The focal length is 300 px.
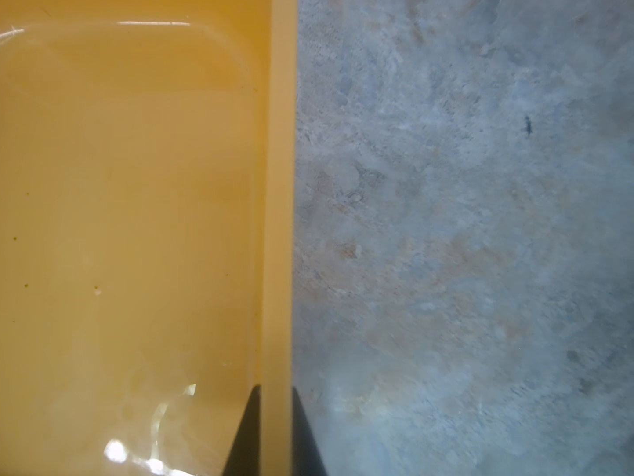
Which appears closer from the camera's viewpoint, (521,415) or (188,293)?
(188,293)

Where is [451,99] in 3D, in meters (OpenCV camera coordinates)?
(0.063, -0.063, 0.152)

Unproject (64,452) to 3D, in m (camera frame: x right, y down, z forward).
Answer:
(-0.105, 0.084, 0.110)

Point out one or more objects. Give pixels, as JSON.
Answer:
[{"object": "yellow-orange tub", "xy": [281, 152]}]

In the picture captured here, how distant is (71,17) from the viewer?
0.382ft

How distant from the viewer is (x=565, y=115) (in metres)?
0.161

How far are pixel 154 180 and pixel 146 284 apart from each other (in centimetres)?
4.2

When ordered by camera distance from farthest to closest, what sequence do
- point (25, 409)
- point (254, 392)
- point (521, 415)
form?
point (521, 415), point (25, 409), point (254, 392)

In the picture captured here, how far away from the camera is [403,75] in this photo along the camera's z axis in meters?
0.149

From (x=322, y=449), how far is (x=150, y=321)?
89 mm

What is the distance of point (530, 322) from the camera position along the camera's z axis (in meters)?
0.150

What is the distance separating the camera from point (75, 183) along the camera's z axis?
115 mm

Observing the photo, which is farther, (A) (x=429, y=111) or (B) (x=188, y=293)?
(A) (x=429, y=111)

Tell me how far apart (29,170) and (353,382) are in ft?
0.548

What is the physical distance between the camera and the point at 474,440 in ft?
0.465

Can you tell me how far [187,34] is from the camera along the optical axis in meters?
0.127

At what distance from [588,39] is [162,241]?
8.86 inches

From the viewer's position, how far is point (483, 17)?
0.158 metres
